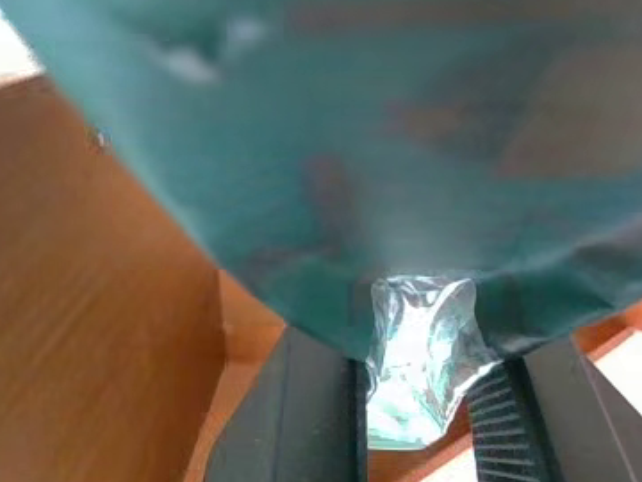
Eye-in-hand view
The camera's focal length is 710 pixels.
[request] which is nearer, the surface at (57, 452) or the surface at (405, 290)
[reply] surface at (405, 290)
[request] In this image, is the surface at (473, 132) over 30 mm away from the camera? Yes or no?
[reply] Yes
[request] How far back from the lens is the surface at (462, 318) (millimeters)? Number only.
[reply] 68
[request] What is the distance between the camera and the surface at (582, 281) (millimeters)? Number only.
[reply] 63
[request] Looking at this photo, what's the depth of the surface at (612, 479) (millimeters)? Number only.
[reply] 63
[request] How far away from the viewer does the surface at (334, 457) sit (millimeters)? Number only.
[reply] 65
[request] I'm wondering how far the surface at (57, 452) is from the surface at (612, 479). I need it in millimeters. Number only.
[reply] 160
